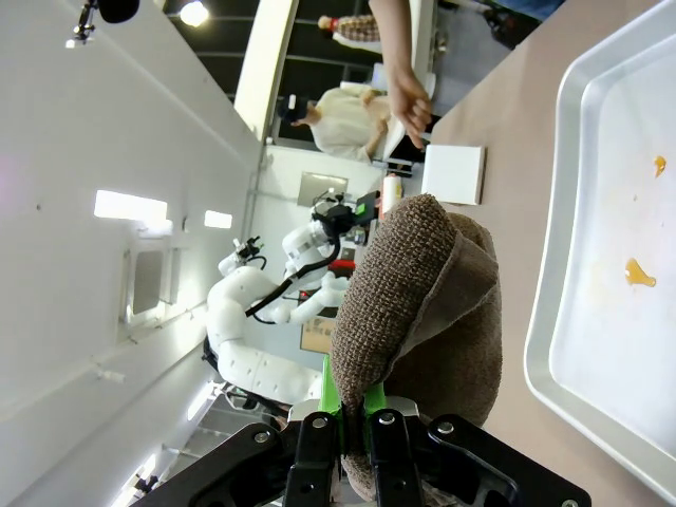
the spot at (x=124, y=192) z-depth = 237 cm
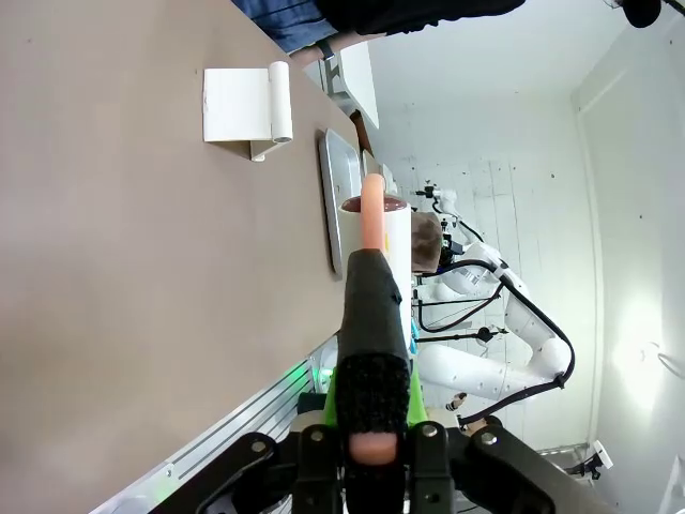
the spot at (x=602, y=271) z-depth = 310 cm
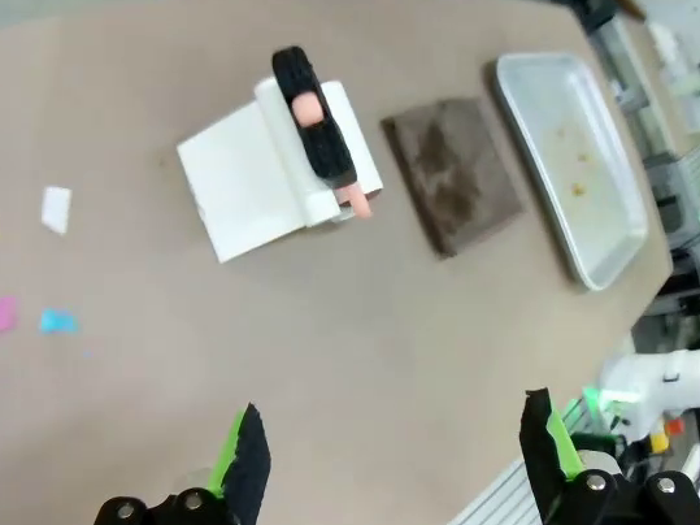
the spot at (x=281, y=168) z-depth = 34 cm
